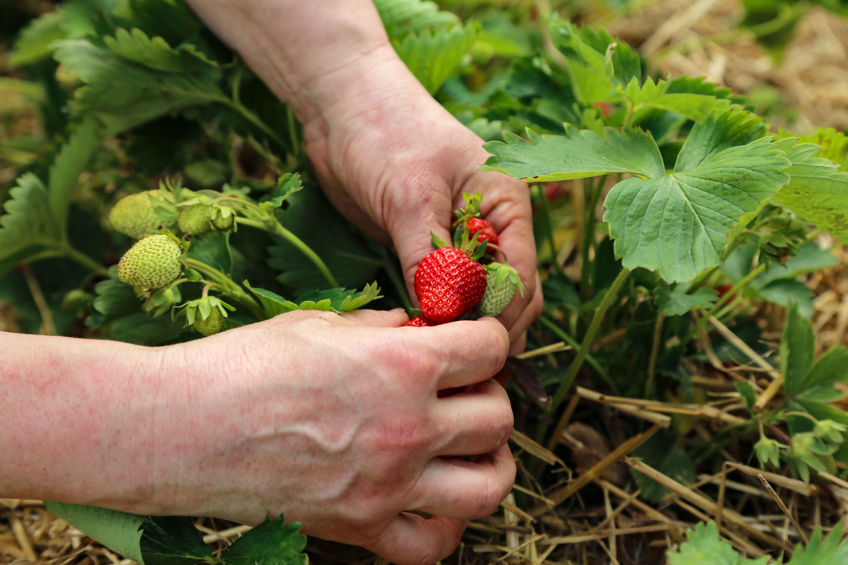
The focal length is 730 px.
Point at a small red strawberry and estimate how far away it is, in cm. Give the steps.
Location: (450, 279)
Endpoints: (433, 321), (467, 231)
Apparent size = √((467 − 433)² + (321 − 231)²) = 96 px
Physical size ≈ 3.7 cm
Depth = focal length × physical size ÷ apparent size = 730 × 3.7 ÷ 96 = 28.1 cm
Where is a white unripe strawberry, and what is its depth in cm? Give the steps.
Location: (499, 288)
Endpoints: (488, 315), (508, 264)
Apparent size = √((508 − 488)² + (315 − 264)²) = 55 px
Physical size ≈ 2.1 cm
Depth = focal length × physical size ÷ apparent size = 730 × 2.1 ÷ 55 = 27.9 cm
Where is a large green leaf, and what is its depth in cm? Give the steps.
Location: (655, 196)
Endpoints: (487, 163), (769, 196)
Apparent size = √((769 − 487)² + (196 − 163)²) = 284 px
Physical size ≈ 10.3 cm
Depth = focal length × physical size ÷ apparent size = 730 × 10.3 ÷ 284 = 26.5 cm
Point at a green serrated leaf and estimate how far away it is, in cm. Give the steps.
Location: (575, 154)
Endpoints: (488, 158), (658, 152)
Apparent size = √((658 − 488)² + (158 − 152)²) = 170 px
Physical size ≈ 6.5 cm
Depth = focal length × physical size ÷ apparent size = 730 × 6.5 ÷ 170 = 27.9 cm
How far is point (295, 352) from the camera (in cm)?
25.4
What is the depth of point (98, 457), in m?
0.252
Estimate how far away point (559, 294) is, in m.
0.363
